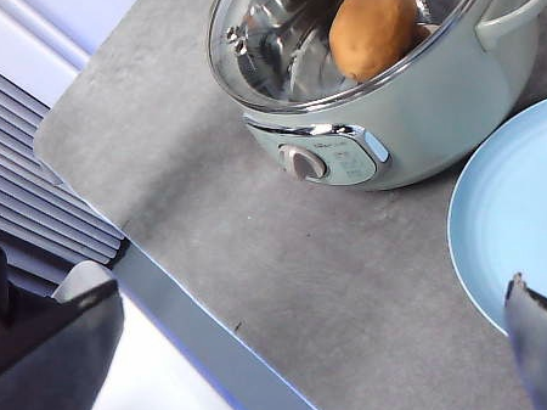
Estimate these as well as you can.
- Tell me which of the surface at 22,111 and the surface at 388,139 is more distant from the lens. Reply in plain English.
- Comparing how far the surface at 22,111 and the surface at 388,139 are from the camera, the farther is the surface at 22,111.
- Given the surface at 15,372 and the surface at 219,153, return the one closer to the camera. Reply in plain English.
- Between the surface at 219,153 and the surface at 15,372, the nearer to the camera turns out to be the surface at 15,372.
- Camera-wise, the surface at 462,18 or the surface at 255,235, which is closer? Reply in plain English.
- Comparing how far the surface at 462,18 and the surface at 255,235 are from the camera, the nearer is the surface at 462,18.
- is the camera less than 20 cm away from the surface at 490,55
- Nope
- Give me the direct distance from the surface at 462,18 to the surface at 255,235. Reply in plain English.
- Going straight from the surface at 462,18 to the surface at 255,235 covers 27.6 cm.
